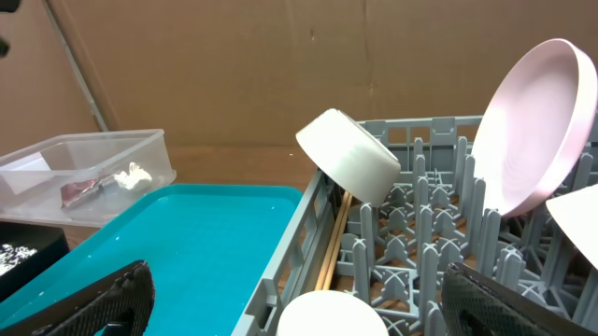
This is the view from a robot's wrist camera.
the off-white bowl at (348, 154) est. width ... 5.8 centimetres
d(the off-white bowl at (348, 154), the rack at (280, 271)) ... 11.6 centimetres
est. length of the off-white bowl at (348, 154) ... 10.3 centimetres
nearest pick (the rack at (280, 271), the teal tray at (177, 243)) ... the rack
